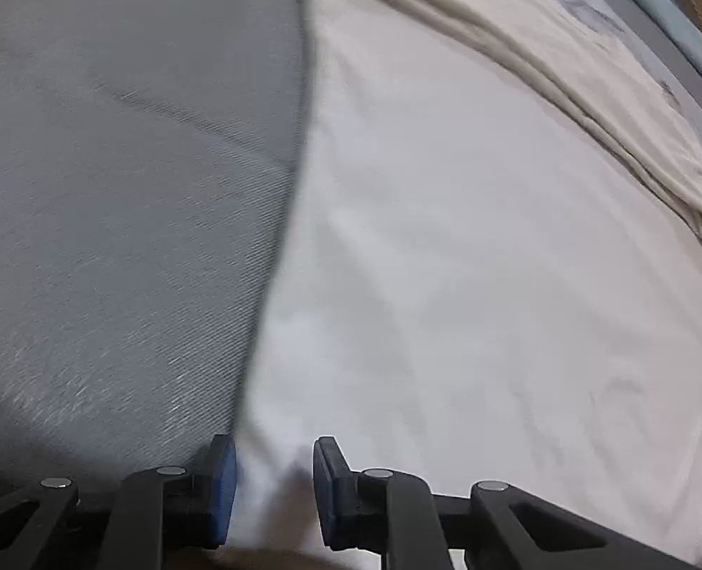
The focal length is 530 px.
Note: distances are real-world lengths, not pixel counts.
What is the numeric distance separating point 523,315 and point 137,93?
219 mm

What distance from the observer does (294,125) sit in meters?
0.237

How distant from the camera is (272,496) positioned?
16.8cm

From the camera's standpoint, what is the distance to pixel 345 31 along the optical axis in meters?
0.278

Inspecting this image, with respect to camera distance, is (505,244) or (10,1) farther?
(505,244)

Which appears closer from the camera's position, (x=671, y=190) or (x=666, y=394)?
(x=666, y=394)

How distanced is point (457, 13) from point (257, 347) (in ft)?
0.915

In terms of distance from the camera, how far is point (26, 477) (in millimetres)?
137

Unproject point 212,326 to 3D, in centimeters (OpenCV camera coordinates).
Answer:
(-5.0, 1.5, 18.6)

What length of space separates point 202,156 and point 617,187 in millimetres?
337

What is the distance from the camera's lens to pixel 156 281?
0.593 feet

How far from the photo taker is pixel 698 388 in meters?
0.386

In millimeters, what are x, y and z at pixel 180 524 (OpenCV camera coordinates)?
(-32, 47, 91)

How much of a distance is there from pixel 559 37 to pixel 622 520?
417 mm

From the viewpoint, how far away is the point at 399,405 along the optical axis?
214 mm

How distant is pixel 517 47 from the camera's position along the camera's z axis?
1.150 feet

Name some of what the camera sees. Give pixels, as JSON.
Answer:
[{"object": "cream band", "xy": [540, 60]}]

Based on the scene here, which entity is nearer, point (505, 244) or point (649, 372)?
point (505, 244)
